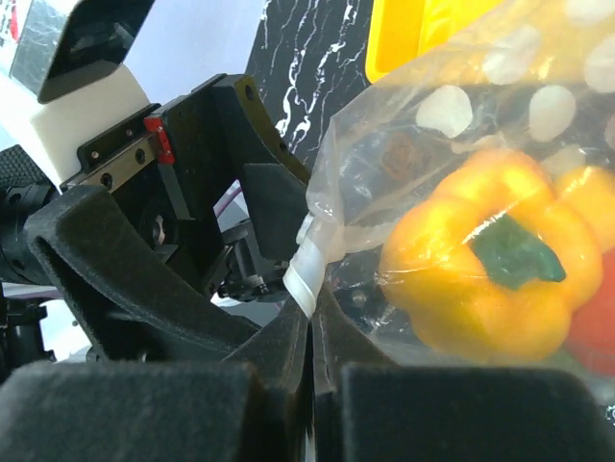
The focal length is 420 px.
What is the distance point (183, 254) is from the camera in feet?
0.593

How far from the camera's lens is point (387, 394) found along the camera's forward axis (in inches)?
1.27

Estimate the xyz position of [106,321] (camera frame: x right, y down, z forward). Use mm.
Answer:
(-63, 28, 131)

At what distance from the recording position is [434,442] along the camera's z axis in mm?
30

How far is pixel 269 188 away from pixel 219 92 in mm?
50

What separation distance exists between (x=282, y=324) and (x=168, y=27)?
1.905ft

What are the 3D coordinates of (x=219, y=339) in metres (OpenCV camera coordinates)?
(-0.029, 0.035, 0.136)

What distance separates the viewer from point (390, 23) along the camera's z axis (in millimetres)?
373

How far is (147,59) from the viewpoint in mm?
576

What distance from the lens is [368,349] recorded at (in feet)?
0.283

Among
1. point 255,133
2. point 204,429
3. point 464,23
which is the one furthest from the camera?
point 464,23

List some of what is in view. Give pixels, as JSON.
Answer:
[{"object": "yellow pepper", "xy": [485, 279]}]

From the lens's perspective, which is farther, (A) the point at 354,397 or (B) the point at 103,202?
(B) the point at 103,202

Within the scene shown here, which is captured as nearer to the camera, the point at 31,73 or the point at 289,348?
the point at 289,348

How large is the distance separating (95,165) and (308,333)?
3.98 inches

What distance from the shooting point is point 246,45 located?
2.018ft

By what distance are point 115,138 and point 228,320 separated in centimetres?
7.9

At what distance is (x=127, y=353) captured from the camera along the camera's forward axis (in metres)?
0.140
